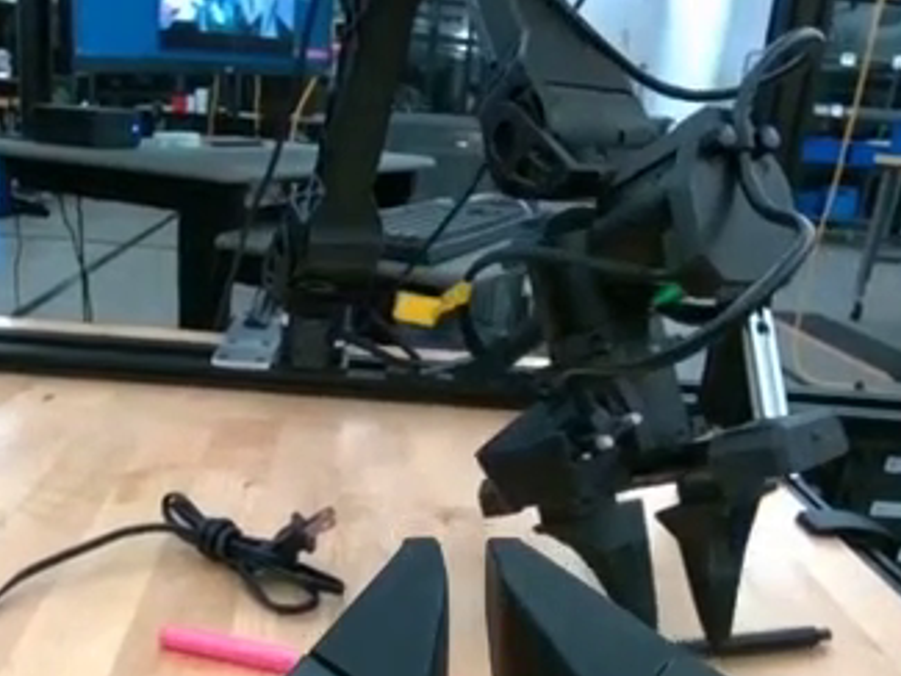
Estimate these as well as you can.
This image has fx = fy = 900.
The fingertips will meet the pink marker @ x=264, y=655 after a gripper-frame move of 6.0 cm left, 18.9 cm down and 25.0 cm forward.
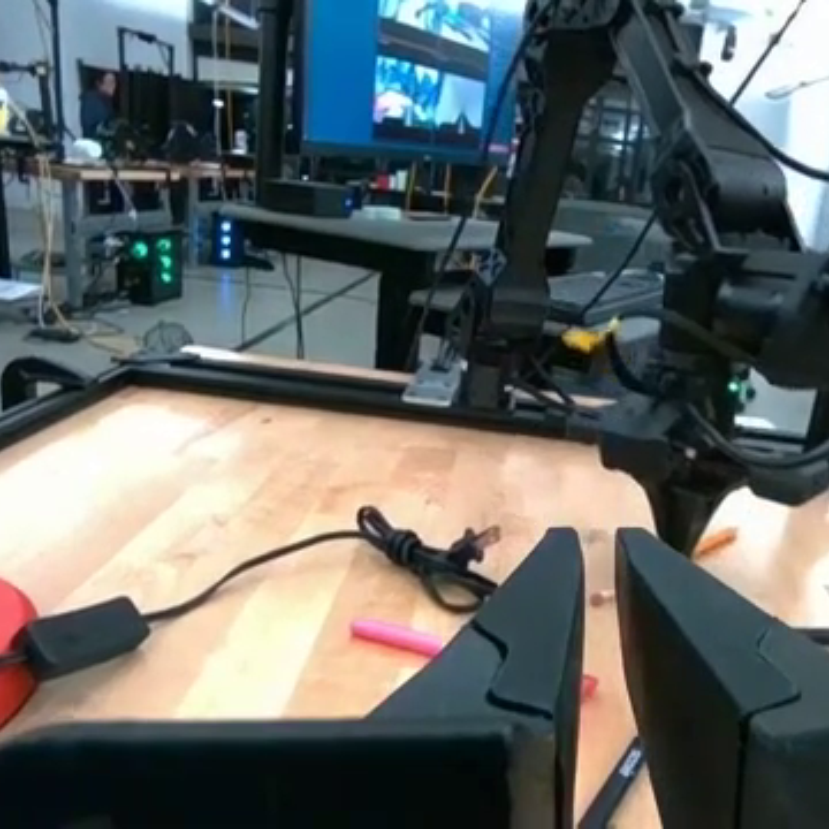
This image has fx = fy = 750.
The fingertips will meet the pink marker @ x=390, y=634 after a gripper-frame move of 8.5 cm left, 19.8 cm down and 25.4 cm forward.
